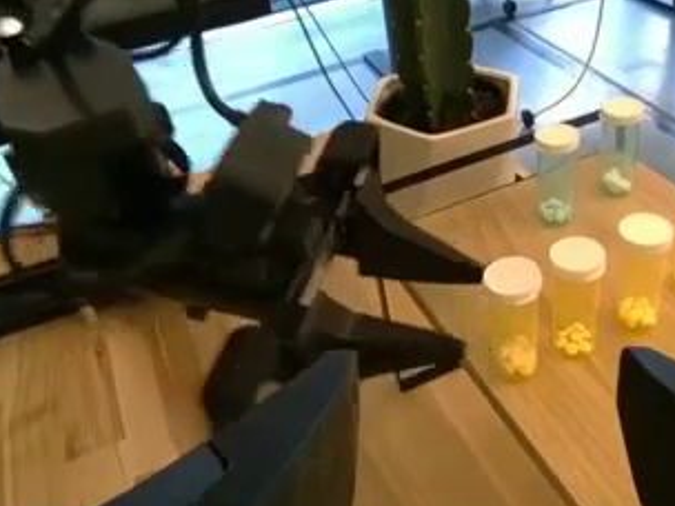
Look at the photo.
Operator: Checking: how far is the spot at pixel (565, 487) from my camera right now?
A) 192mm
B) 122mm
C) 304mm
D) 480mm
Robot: C) 304mm
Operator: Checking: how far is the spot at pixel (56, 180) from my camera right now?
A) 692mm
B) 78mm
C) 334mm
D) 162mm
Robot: C) 334mm
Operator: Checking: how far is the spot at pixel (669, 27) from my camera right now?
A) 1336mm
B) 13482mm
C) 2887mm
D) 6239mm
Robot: C) 2887mm
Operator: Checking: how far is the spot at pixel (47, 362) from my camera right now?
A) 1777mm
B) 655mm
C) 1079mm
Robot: B) 655mm
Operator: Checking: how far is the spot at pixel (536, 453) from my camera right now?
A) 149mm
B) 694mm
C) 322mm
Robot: C) 322mm
